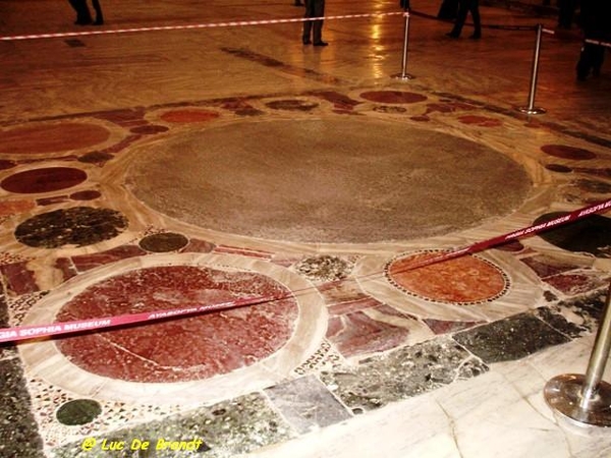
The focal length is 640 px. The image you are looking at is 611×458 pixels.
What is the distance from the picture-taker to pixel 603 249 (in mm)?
4020

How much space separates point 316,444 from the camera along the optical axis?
2.38 meters

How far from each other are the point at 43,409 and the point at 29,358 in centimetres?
40

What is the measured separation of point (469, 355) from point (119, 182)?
308 centimetres

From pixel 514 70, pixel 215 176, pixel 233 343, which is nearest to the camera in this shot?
pixel 233 343

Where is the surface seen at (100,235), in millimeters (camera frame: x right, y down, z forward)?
(-1298, 42, 4051)

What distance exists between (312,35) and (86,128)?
20.4 ft

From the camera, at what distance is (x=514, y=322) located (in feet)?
10.6

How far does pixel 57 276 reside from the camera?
11.7ft

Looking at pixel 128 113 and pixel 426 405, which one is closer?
pixel 426 405

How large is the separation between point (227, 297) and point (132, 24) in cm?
1051

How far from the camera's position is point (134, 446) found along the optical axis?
7.72ft

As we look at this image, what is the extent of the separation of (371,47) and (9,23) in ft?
22.7

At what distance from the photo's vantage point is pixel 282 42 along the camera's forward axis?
1096 centimetres

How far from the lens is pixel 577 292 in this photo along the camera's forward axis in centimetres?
353

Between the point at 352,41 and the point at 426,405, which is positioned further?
the point at 352,41

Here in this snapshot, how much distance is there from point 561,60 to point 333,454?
30.9 feet

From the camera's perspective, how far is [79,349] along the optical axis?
291cm

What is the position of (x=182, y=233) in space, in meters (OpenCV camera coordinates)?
(-0.78, 0.03, 4.09)

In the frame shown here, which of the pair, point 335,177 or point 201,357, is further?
point 335,177

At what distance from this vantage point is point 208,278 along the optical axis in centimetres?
355

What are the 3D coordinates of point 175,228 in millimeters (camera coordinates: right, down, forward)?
(-843, -3, 4160)

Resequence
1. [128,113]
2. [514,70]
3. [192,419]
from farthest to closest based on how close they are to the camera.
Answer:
[514,70], [128,113], [192,419]
